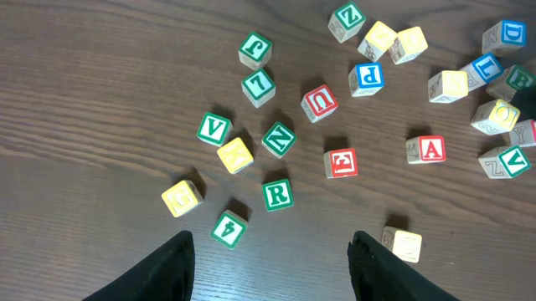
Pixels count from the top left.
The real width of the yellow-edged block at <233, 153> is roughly 29mm.
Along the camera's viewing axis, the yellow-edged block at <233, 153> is 301mm out.
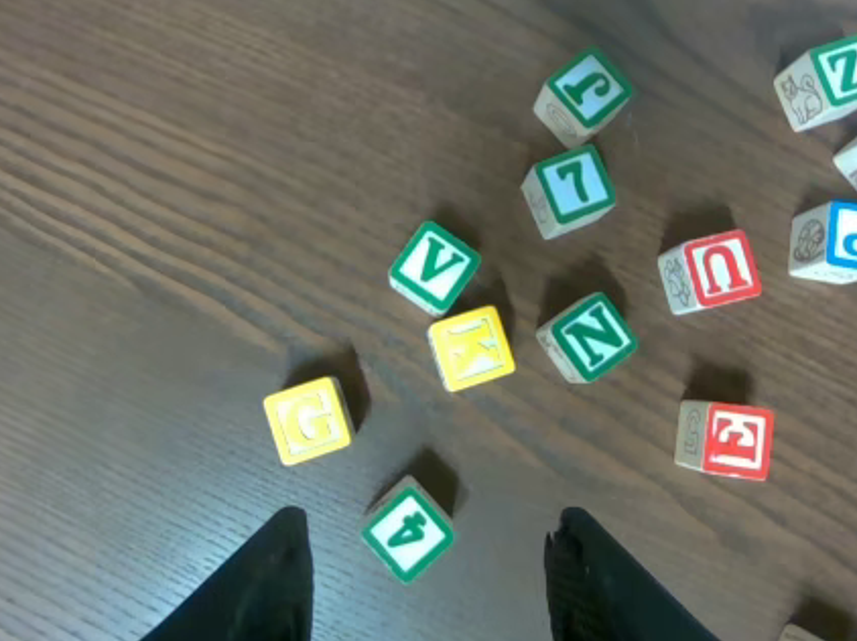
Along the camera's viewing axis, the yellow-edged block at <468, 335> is 282mm out.
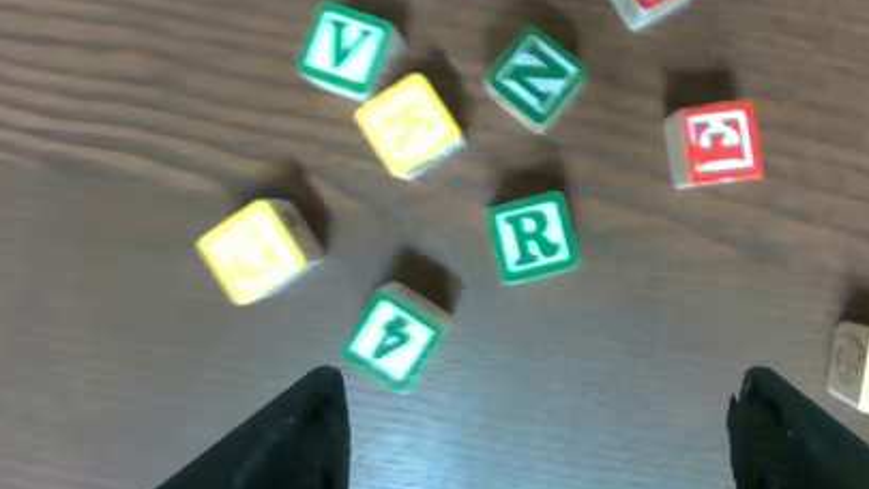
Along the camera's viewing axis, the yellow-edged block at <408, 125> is 266mm out.
